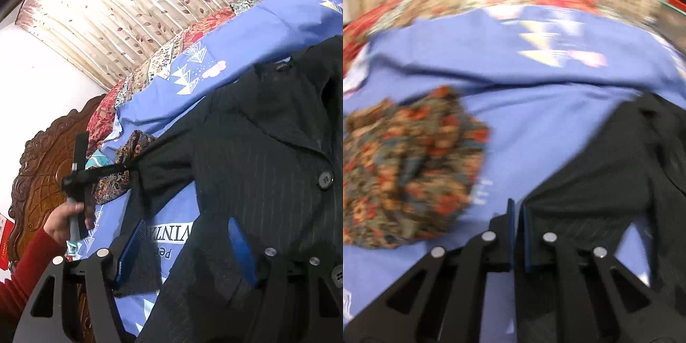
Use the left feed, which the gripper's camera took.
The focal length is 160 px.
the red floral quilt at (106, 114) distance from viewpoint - 32.5 inches
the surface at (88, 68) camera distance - 45.4 inches
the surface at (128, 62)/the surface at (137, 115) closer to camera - The surface at (137, 115)
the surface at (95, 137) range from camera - 34.4 inches
